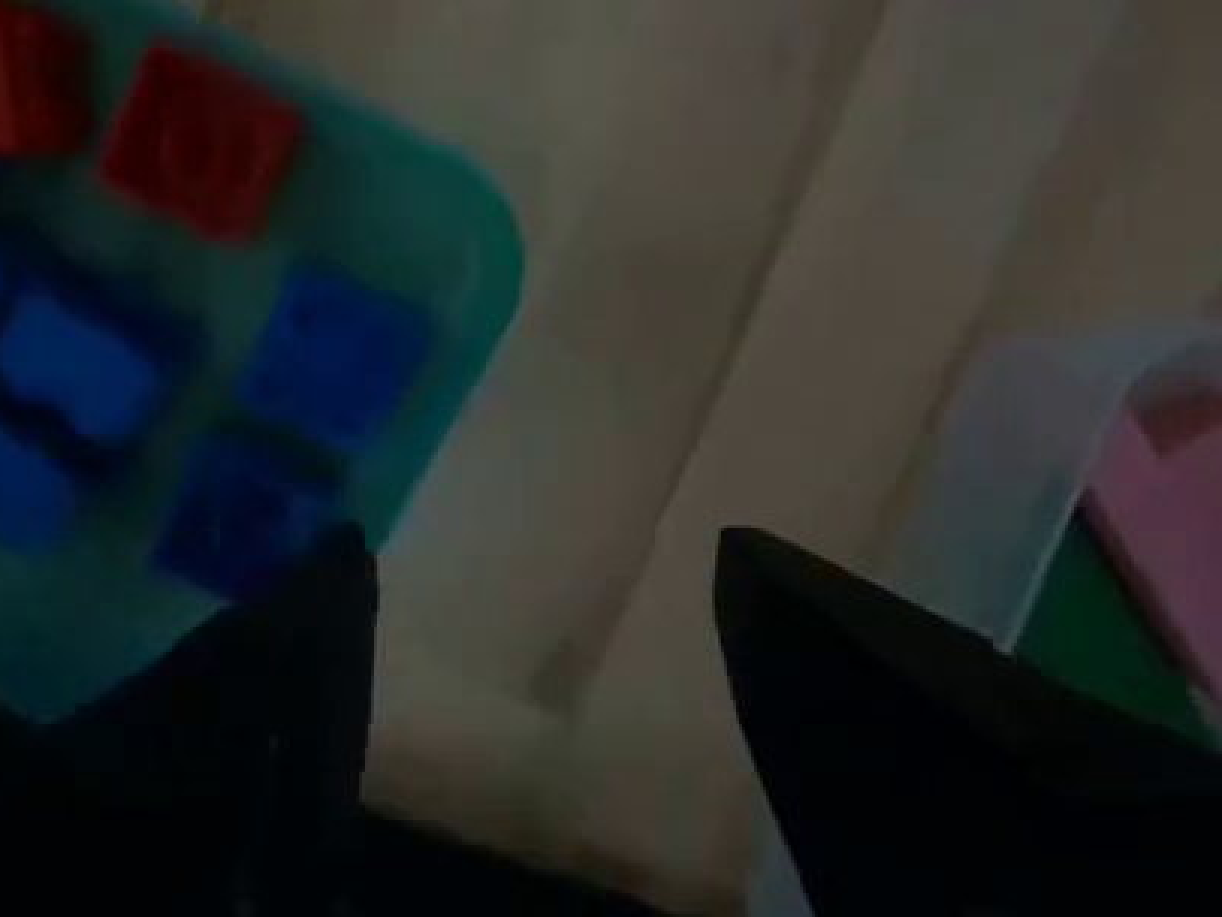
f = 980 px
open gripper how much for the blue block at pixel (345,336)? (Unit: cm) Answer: 3.2 centimetres
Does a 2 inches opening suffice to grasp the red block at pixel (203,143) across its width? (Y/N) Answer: Y
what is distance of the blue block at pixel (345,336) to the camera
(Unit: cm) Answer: 20.6 centimetres
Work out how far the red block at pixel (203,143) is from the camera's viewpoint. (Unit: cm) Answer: 20.2 centimetres
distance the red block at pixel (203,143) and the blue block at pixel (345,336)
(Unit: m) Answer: 0.049 metres
